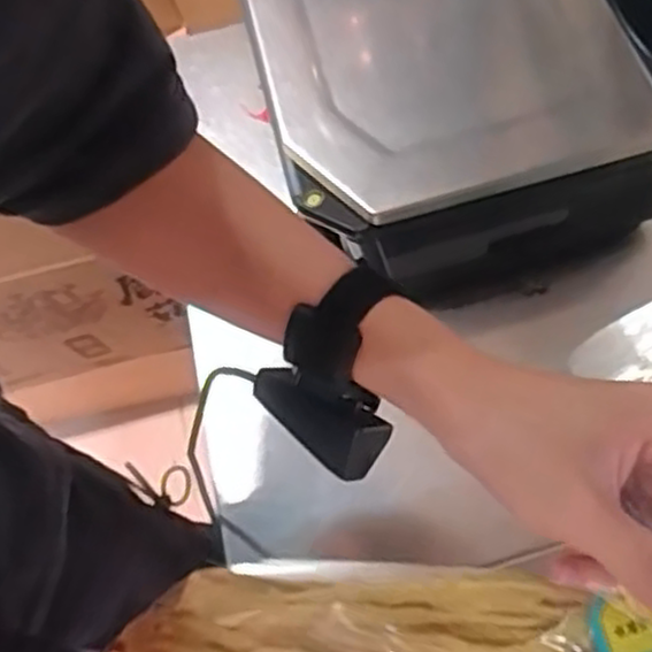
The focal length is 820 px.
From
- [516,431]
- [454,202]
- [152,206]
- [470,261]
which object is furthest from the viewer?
[470,261]

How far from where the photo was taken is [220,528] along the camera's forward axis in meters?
0.67

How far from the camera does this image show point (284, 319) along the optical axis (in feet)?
1.31

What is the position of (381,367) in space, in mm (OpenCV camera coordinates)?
(26, 17, 372)

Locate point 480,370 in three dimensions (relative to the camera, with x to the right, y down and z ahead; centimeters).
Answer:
(6.8, 1.8, 36.0)

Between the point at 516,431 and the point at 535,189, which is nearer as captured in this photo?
the point at 516,431

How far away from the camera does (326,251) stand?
39.5 cm

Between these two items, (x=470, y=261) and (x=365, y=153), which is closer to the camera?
(x=365, y=153)

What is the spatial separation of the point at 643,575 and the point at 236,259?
0.22 meters

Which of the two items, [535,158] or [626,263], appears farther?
[626,263]

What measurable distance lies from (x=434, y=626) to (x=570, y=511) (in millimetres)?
133

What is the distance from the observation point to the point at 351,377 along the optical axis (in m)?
0.39

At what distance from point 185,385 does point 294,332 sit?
113.3 cm

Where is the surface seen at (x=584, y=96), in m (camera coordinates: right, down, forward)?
(0.213, -0.189, 0.636)

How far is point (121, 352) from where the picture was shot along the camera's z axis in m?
1.34

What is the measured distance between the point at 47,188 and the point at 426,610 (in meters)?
0.28

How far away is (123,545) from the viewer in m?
0.76

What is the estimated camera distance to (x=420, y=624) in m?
0.43

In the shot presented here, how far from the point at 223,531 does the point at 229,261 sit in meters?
0.34

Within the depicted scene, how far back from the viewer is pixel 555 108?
63.7 cm

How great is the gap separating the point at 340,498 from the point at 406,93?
13.16 inches

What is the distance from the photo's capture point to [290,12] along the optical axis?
69.2 cm

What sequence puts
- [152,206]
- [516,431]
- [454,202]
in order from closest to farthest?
[516,431] → [152,206] → [454,202]
